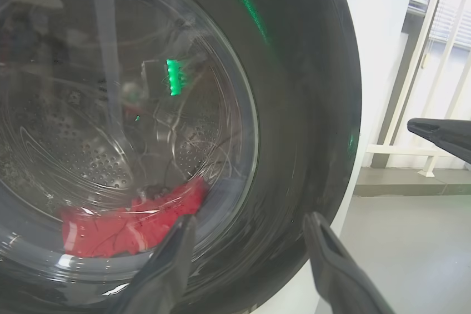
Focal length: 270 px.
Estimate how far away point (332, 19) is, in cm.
21.0
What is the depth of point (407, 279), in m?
0.89
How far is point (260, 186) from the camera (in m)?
0.30
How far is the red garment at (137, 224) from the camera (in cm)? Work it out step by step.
Physical size ≈ 6.9 cm
Edges: (132, 201), (143, 251)
Size in the image = sqrt((143 - 132)^2 + (251 - 201)^2) = 51 px
Distance = focal length * physical size / size in the image = 270 * 6.9 / 51 = 36.5 cm
